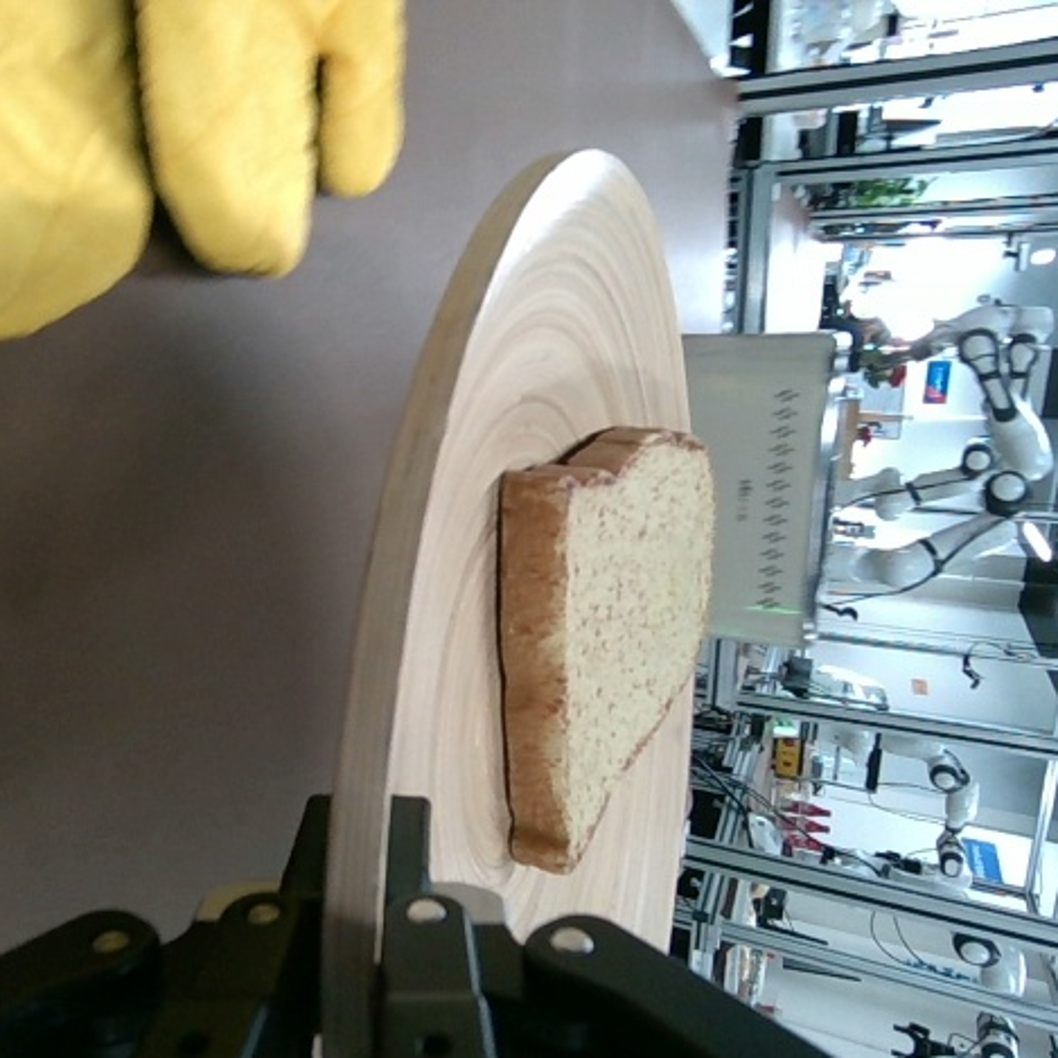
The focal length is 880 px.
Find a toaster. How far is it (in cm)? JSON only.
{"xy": [763, 486], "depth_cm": 62.6}
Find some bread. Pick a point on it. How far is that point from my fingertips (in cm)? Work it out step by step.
Where the fingertips would meet: at (365, 881), depth ≈ 16.4 cm
Bread: at (605, 635), depth ≈ 25.2 cm
Ahead = object depth - fingertip depth = 25.2 - 16.4 = 8.8 cm
Right of the fingertips ≈ 6.4 cm
Down from the fingertips ≈ -3.8 cm
Distance = sqrt(ahead^2 + right^2 + down^2) = sqrt(8.8^2 + 6.4^2 + (-3.8)^2) = 11.5 cm
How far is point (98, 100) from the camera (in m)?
0.206
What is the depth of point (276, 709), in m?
0.321
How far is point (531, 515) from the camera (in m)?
0.222
